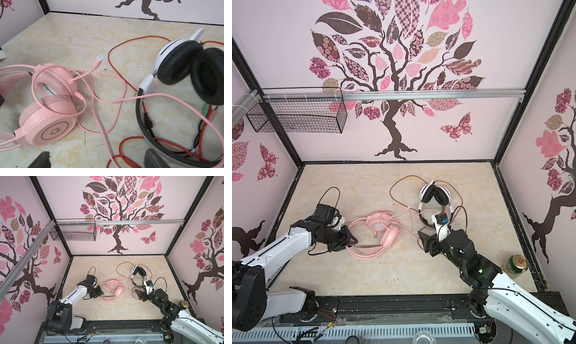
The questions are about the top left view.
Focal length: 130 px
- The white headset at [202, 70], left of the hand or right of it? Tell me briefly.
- Aligning the TCP with the white headset at [202, 70] requires a shift to the right.
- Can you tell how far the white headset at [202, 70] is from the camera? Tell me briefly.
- The estimated depth of the white headset at [202, 70] from the camera is 27.2 cm.
